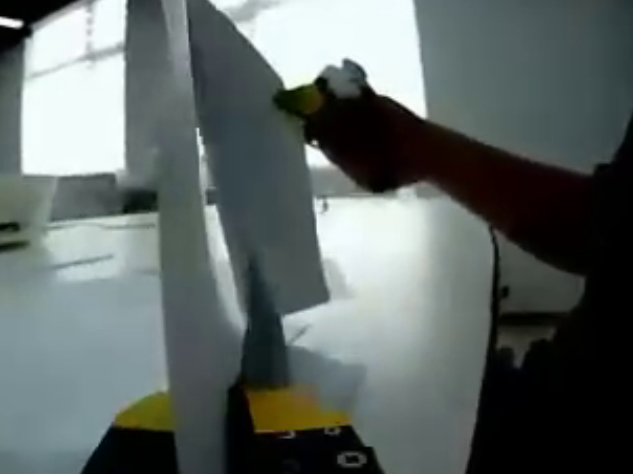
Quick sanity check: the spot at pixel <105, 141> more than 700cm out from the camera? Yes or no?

No.

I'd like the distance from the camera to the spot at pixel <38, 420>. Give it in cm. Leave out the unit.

18.8

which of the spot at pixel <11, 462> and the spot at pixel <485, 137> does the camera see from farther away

spot at pixel <485, 137>

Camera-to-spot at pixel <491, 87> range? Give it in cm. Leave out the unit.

220.9

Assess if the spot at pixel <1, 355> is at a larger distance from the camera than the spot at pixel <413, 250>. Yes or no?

No.

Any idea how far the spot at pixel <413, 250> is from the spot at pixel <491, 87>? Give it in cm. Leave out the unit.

189.5

